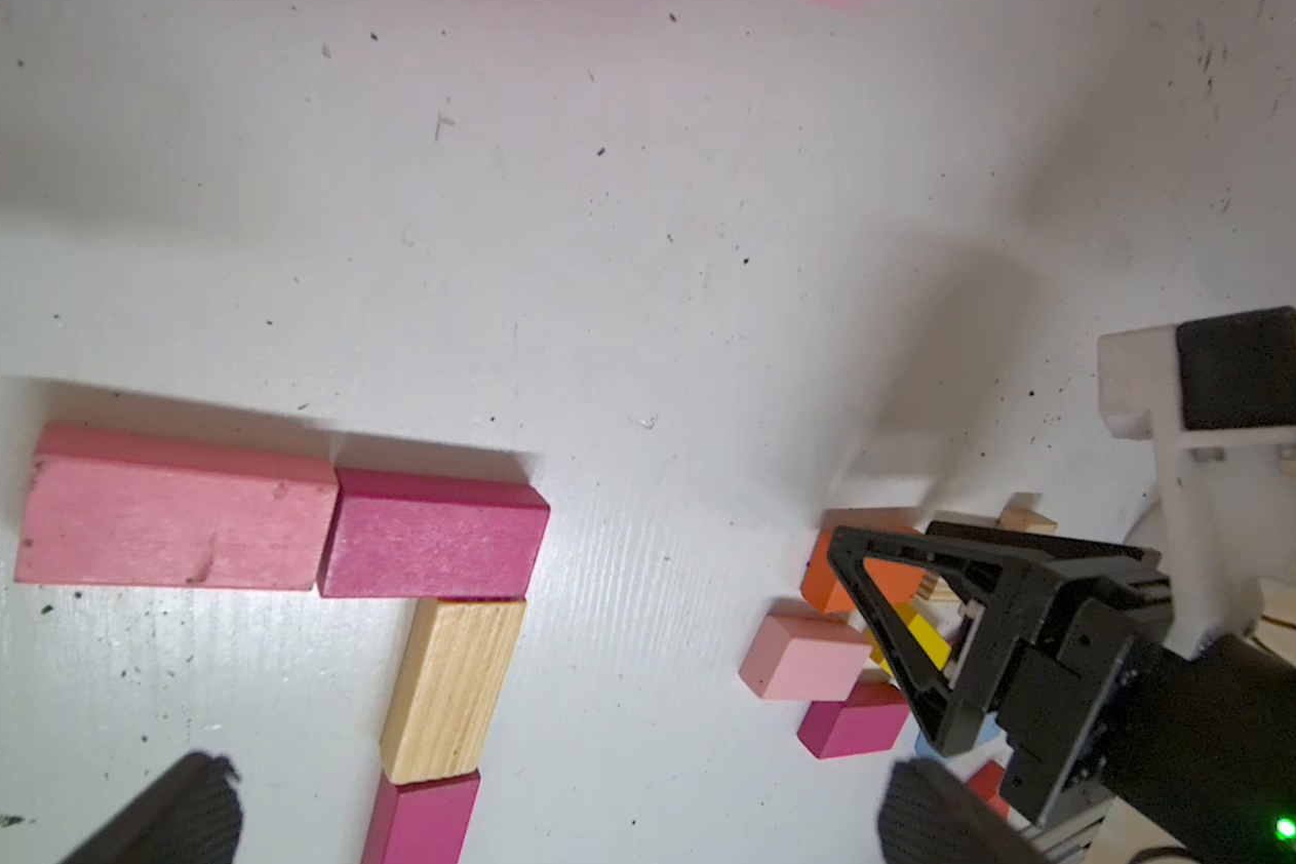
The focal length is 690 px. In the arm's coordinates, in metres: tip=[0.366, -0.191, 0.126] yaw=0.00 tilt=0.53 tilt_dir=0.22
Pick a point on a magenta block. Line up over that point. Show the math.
Magenta block: pixel (420, 820)
Going straight down, the gripper lands at: (375, 495)
Offset right in the picture ≈ 0.004 m
Offset up in the picture ≈ -0.111 m
Picture right, in the arm's axes = (cos(yaw), sin(yaw)) = (cos(0.00), sin(0.00)) = (1.000, 0.000)
Picture up, in the arm's axes = (-sin(yaw), cos(yaw)) = (0.000, 1.000)
Move = offset right × picture right + offset up × picture up = 0.004 × (1.000, 0.000) + (-0.111) × (0.000, 1.000) = (0.004, -0.111) m
Goal = tip + move = (0.366, -0.191) + (0.004, -0.111) = (0.370, -0.302) m
Length of the move = √(0.004² + (-0.111)²) = 0.111 m
Lined up before the move (within 0.02 m)? 0.111 ≥ 0.02, so no
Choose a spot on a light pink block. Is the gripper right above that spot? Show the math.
Light pink block: pixel (810, 653)
Going straight down, the gripper lands at: (375, 495)
Offset right in the picture ≈ 0.170 m
Offset up in the picture ≈ -0.112 m
Picture right, in the arm's axes = (cos(yaw), sin(yaw)) = (cos(0.00), sin(0.00)) = (1.000, 0.000)
Picture up, in the arm's axes = (-sin(yaw), cos(yaw)) = (0.000, 1.000)
Move = offset right × picture right + offset up × picture up = 0.170 × (1.000, 0.000) + (-0.112) × (0.000, 1.000) = (0.170, -0.112) m
Goal = tip + move = (0.366, -0.191) + (0.170, -0.112) = (0.536, -0.303) m
Length of the move = √(0.170² + (-0.112)²) = 0.204 m
Lined up (within 0.02 m)? 0.204 ≥ 0.02, so no
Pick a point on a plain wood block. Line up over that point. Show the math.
Plain wood block: pixel (440, 700)
Going straight down, the gripper lands at: (375, 495)
Offset right in the picture ≈ 0.013 m
Offset up in the picture ≈ -0.069 m
Picture right, in the arm's axes = (cos(yaw), sin(yaw)) = (cos(0.00), sin(0.00)) = (1.000, 0.000)
Picture up, in the arm's axes = (-sin(yaw), cos(yaw)) = (0.000, 1.000)
Move = offset right × picture right + offset up × picture up = 0.013 × (1.000, 0.000) + (-0.069) × (0.000, 1.000) = (0.013, -0.069) m
Goal = tip + move = (0.366, -0.191) + (0.013, -0.069) = (0.379, -0.260) m
Length of the move = √(0.013² + (-0.069)²) = 0.070 m
Lined up before the move (within 0.02 m)? 0.070 ≥ 0.02, so no
